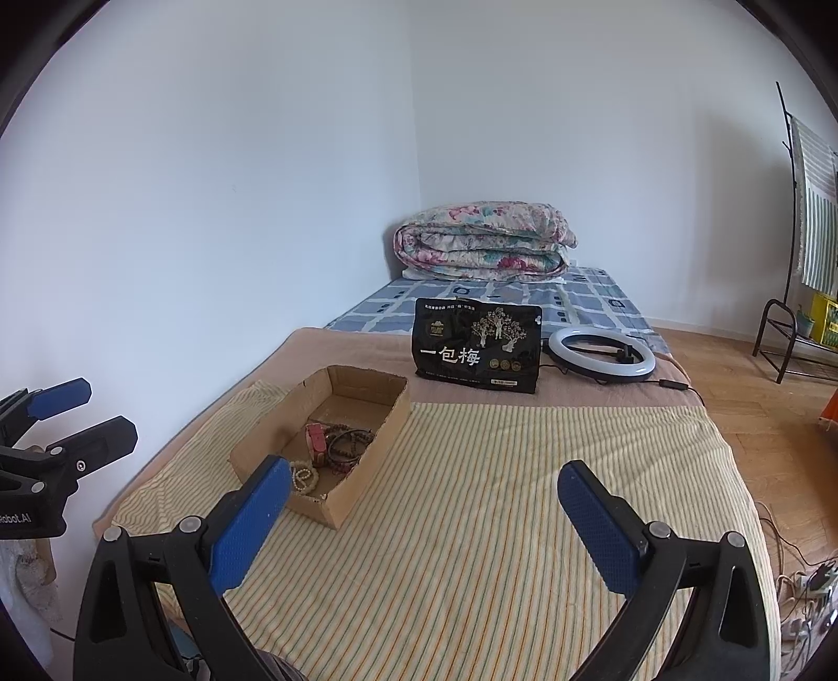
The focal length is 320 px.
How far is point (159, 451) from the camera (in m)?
0.454
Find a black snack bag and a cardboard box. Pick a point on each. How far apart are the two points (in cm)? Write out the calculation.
Black snack bag: pixel (475, 343), depth ≈ 56.7 cm
Cardboard box: pixel (359, 398), depth ≈ 55.6 cm
Gap in the image plane ≈ 22.6 cm
Depth gap = 56.7 - 55.6 = 1.1 cm
Distance = √(gap in the image plane² + depth gap²) = √(22.6² + 1.1²) = 22.6 cm
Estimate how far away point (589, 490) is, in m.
0.085
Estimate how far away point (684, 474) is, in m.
0.322
